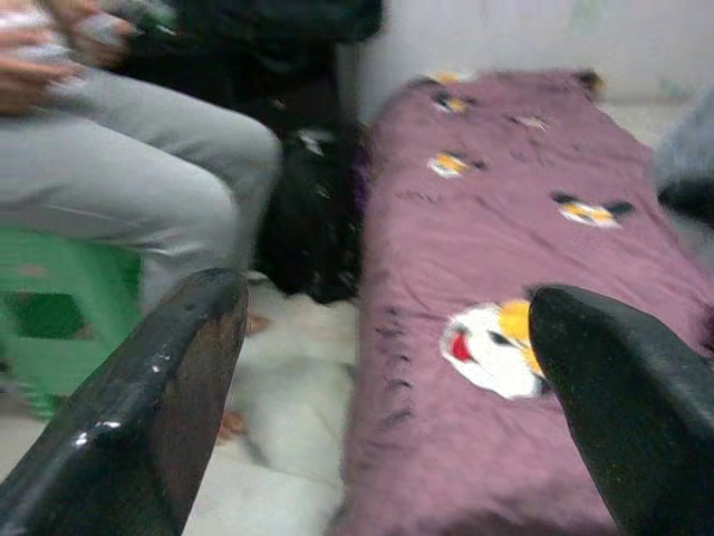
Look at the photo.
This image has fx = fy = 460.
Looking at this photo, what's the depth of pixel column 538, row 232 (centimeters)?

73.0 centimeters

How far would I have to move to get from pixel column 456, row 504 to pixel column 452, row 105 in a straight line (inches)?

43.4 inches

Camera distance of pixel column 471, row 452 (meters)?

0.403 meters

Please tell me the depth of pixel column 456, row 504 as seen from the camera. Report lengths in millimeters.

376 millimeters

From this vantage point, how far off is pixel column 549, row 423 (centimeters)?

42.1 centimeters

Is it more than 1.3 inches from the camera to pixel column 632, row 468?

yes

